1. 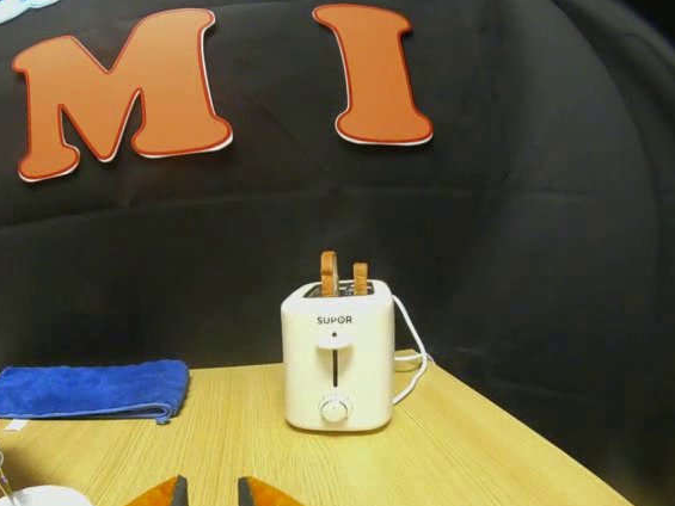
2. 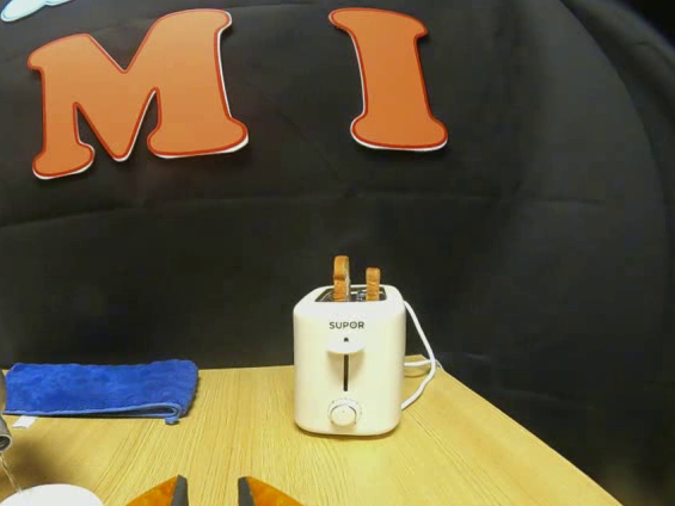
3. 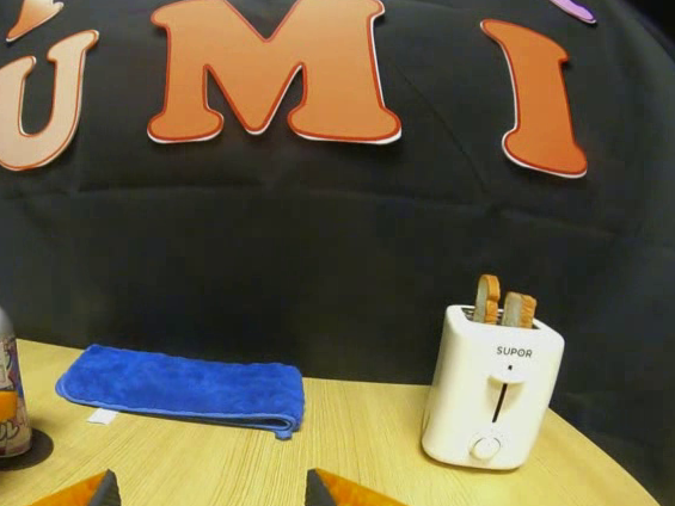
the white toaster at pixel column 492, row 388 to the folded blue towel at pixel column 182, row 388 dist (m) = 0.382
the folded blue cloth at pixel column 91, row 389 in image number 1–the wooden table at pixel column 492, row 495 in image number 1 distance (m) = 0.545
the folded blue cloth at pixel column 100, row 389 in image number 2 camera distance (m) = 0.447
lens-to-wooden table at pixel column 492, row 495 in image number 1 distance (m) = 0.251
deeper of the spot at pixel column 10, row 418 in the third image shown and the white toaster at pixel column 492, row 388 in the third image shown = white toaster at pixel column 492, row 388 in the third image shown
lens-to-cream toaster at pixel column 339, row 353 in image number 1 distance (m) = 0.377
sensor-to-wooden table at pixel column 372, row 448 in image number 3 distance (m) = 0.380
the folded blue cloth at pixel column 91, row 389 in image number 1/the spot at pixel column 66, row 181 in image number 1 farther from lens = spot at pixel column 66, row 181 in image number 1
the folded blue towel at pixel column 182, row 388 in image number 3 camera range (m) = 0.441
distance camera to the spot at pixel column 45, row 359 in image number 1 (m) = 0.517
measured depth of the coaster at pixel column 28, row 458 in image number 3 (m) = 0.214
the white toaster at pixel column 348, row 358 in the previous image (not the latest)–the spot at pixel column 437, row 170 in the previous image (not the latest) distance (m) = 0.380
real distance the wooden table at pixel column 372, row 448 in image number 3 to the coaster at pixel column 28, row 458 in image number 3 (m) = 0.369
